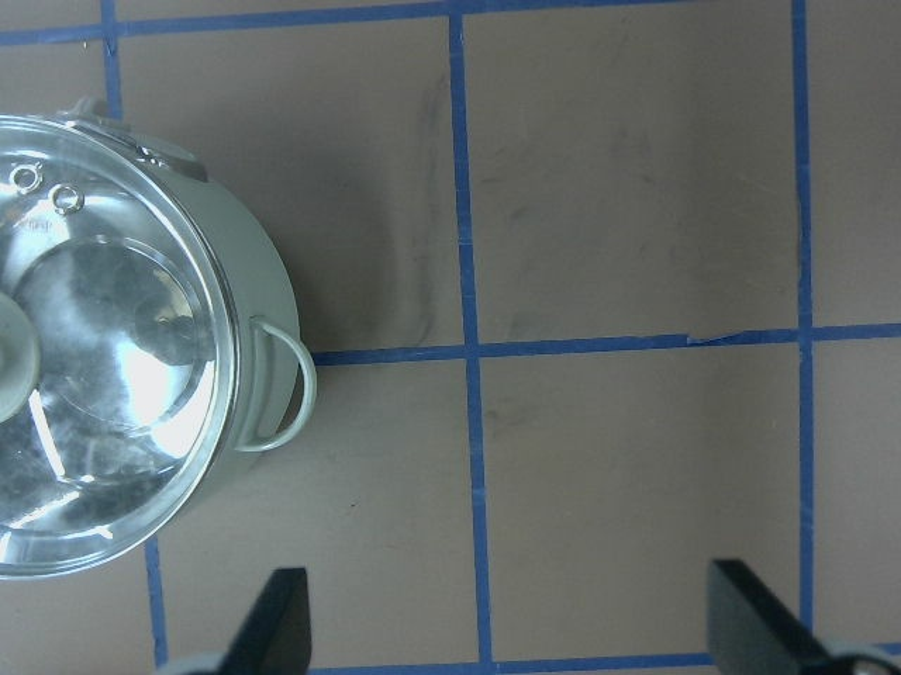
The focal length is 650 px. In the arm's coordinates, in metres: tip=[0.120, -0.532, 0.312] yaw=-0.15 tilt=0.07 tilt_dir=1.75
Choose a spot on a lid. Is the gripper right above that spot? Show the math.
Lid: at (117, 341)
Spot straight below the gripper: (482, 406)
Error right in the picture ≈ -0.203 m
Error up in the picture ≈ 0.055 m
Picture right, in the arm's axes = (cos(yaw), sin(yaw)) = (cos(-0.15), sin(-0.15)) = (0.989, -0.149)
Picture up, in the arm's axes = (-sin(yaw), cos(yaw)) = (0.149, 0.989)
Move = error right × picture right + error up × picture up = -0.203 × (0.989, -0.149) + 0.055 × (0.149, 0.989) = (-0.193, 0.085) m
New position = tip + move = (0.120, -0.532) + (-0.193, 0.085) = (-0.073, -0.447) m
Distance to move = √((-0.193)² + 0.085²) = 0.211 m
Lined up (within 0.02 m)? 0.211 ≥ 0.02, so no
